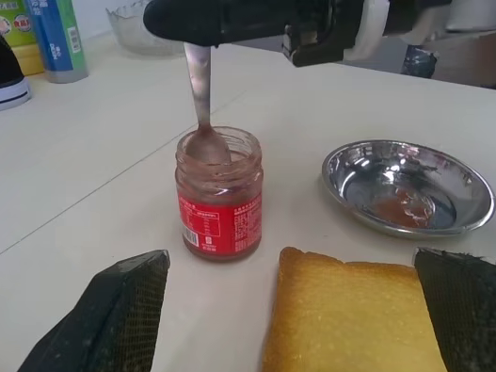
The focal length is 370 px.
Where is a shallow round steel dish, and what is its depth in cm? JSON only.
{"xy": [407, 190], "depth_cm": 32.7}
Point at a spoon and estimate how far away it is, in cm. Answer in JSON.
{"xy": [206, 146], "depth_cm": 22.9}
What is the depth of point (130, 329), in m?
0.07
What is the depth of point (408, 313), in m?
0.20
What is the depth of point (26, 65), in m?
0.54
